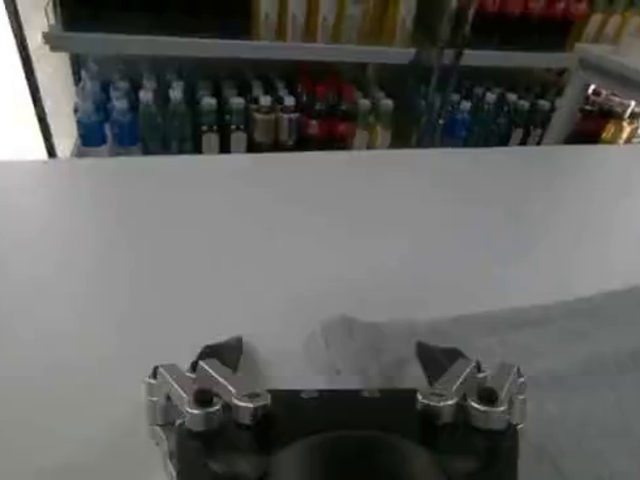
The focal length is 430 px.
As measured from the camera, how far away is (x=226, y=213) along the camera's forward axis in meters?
0.329

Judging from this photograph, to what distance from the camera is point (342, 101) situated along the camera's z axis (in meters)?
1.191

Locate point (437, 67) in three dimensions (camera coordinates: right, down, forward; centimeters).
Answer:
(29.6, -43.7, 110.1)

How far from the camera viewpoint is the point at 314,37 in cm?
108.9

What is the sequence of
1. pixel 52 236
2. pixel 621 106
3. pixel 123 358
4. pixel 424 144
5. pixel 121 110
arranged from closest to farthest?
pixel 123 358 → pixel 52 236 → pixel 121 110 → pixel 424 144 → pixel 621 106

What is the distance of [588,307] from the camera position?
0.292m

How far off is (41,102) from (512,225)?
967 mm

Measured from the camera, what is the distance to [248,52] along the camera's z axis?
1.039 meters

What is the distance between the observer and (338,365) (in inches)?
9.00

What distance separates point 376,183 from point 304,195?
0.239ft

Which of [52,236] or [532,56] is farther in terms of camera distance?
[532,56]

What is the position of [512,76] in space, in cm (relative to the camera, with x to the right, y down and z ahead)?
(64.6, -54.9, 146.4)

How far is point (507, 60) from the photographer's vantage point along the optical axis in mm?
1254

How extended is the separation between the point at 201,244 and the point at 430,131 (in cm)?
105.3

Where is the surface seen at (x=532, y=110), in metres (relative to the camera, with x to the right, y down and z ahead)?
(0.675, -0.413, 1.390)

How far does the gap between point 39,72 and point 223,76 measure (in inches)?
19.42

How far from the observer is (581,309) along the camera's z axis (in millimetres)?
288

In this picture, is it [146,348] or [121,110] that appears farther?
[121,110]

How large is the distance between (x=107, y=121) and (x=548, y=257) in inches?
41.72

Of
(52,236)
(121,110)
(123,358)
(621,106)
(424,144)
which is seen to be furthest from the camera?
(621,106)

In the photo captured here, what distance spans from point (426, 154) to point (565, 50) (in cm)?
113.3

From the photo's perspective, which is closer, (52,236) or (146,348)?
(146,348)

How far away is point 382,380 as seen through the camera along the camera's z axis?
22.5cm
